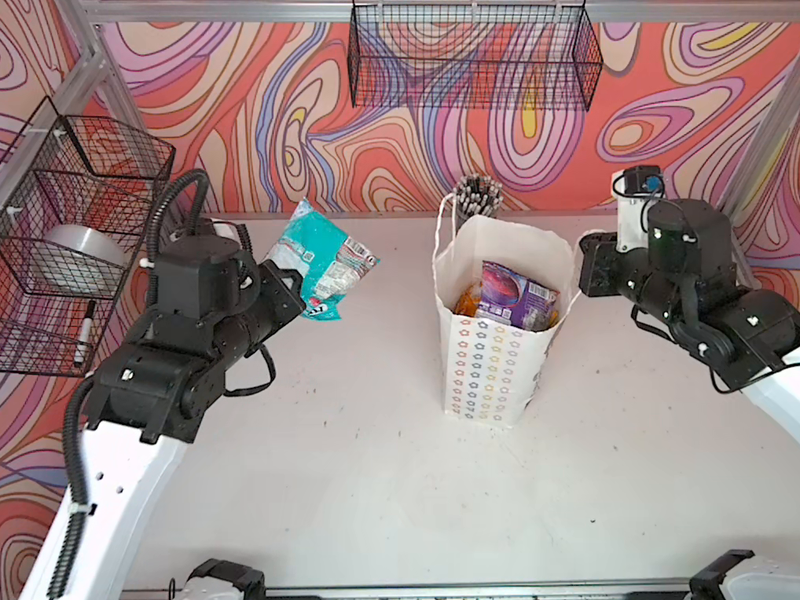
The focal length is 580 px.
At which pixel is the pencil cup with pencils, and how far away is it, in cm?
(477, 195), 101.2 cm
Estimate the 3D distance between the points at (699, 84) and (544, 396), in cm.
63.4
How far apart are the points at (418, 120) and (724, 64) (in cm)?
56.0
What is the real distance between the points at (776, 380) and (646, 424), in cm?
49.7
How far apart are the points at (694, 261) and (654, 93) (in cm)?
66.7
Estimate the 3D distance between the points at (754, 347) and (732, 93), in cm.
77.7
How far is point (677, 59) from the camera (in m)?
1.031
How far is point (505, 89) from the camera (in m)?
1.064
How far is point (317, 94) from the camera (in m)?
1.067
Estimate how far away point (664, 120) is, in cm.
112.2
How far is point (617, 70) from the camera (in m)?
1.043
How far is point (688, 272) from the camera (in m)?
0.525
